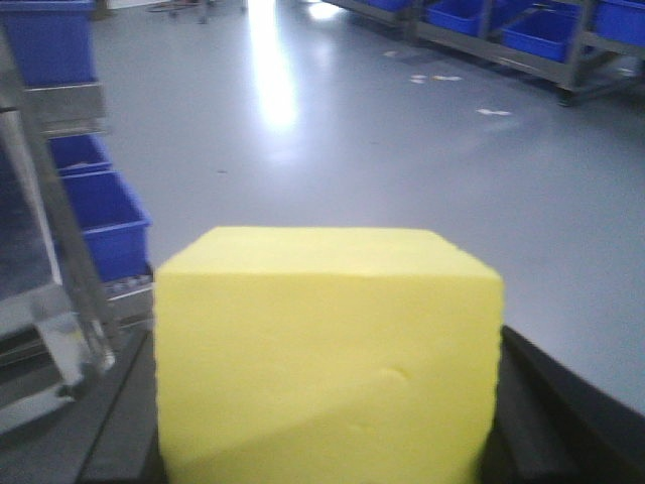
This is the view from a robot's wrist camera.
Is the yellow foam block seen at (328, 353) at a shallower depth than the spot at pixel (630, 220)? Write 1 for yes and 0 for no. -> 1
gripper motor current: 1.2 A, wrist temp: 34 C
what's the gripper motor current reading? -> The gripper motor current is 1.2 A.
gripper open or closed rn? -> It's closed around a yellow object.
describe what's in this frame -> A chunky yellow object sits between dark gripper jaws, with a shiny grey floor and blue bins on metal racks behind it.
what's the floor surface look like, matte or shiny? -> Shiny, with bright light reflections
Give me the depth of the spot at pixel (554, 59). I need it in meters. Leave out the unit. -> 2.81
Could you figure out which of the spot at pixel (582, 177) and the grey floor seen at (353, 121) is farther away? -> grey floor seen at (353, 121)
